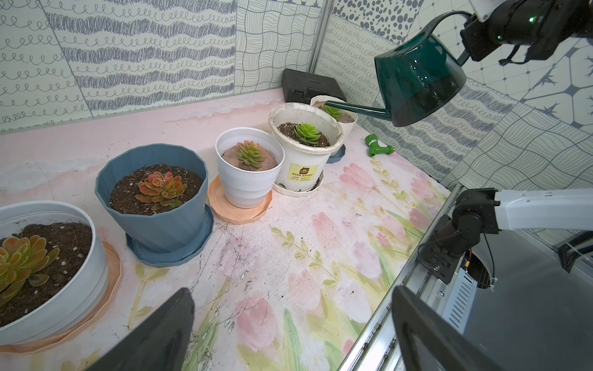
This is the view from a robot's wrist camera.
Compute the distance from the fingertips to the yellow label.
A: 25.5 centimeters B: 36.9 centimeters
B

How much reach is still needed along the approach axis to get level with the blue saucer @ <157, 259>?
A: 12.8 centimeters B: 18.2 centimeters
B

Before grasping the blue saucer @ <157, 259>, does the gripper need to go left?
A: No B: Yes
B

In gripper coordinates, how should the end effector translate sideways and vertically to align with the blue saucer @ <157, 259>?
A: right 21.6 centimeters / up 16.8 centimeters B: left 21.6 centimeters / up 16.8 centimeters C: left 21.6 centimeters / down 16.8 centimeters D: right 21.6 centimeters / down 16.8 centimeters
C

